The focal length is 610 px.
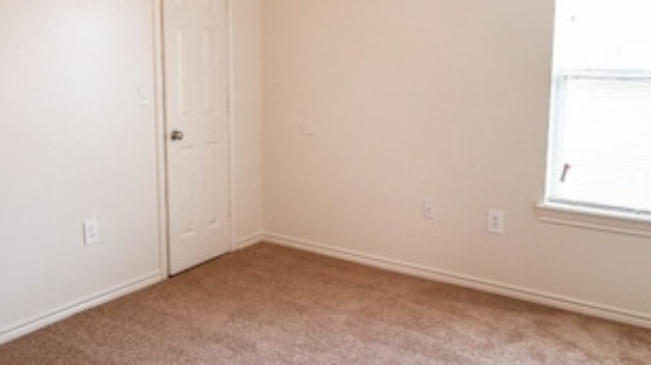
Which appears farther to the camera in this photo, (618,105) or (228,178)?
(228,178)

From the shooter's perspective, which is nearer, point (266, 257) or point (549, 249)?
point (549, 249)

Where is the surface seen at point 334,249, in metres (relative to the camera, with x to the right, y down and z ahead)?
(0.05, 0.46, 4.41)

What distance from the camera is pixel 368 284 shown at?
391 centimetres

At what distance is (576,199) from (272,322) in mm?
1806

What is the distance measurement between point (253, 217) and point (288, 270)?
26.1 inches

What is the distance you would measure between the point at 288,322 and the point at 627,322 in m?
1.77

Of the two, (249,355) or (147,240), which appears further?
(147,240)

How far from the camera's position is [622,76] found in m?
3.30

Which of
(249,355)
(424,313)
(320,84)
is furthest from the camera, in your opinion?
(320,84)

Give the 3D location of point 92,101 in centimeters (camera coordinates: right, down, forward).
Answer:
(-130, -45, 327)

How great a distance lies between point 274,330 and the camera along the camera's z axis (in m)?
3.23

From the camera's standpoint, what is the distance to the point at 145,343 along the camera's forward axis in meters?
3.03

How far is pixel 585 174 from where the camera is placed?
11.5 feet

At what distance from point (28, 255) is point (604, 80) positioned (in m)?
3.15

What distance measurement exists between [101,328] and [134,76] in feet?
4.67

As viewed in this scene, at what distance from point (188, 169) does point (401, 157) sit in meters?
1.39

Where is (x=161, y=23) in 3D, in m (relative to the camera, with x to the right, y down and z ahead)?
(-1.01, -0.97, 3.57)

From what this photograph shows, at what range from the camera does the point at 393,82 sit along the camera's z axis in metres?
3.94

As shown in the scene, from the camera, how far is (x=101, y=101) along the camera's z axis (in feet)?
10.9

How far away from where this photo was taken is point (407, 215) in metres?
4.06

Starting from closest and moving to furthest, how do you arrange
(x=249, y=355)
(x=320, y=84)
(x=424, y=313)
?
(x=249, y=355) → (x=424, y=313) → (x=320, y=84)

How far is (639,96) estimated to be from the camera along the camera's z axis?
3.28m
